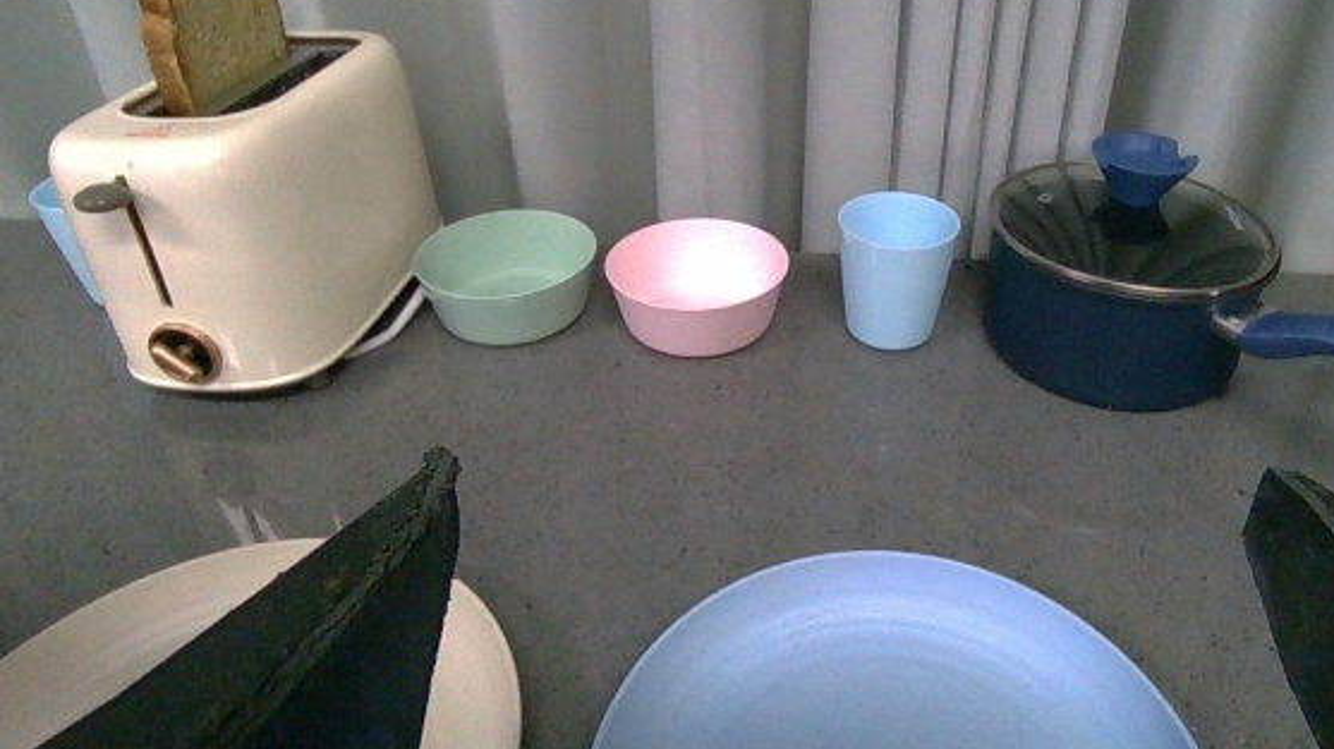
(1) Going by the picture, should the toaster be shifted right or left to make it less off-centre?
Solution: right
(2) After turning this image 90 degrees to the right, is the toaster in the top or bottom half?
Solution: top
